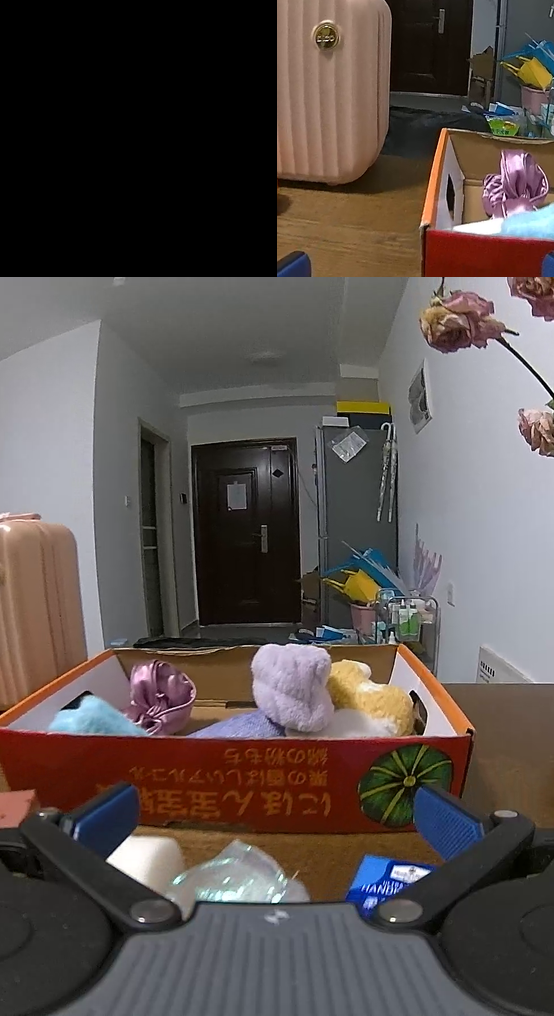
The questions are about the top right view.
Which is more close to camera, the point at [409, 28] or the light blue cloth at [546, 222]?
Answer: In this photo, of the point at [409, 28] and the light blue cloth at [546, 222], the one closer to the camera is the light blue cloth at [546, 222].
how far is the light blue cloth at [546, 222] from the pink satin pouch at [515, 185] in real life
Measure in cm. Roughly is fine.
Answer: The real-world distance between the pink satin pouch at [515, 185] and the light blue cloth at [546, 222] is approximately 13 cm.
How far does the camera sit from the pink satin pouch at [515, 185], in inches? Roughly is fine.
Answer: The range from the camera to the pink satin pouch at [515, 185] is 13 in.
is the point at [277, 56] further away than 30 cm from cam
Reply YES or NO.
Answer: YES
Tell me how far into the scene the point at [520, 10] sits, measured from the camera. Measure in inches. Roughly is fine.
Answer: Measured from the camera, the point at [520, 10] is 108 in away.
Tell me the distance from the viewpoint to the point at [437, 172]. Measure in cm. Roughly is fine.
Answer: The point at [437, 172] appears at a camera distance of 30 cm.
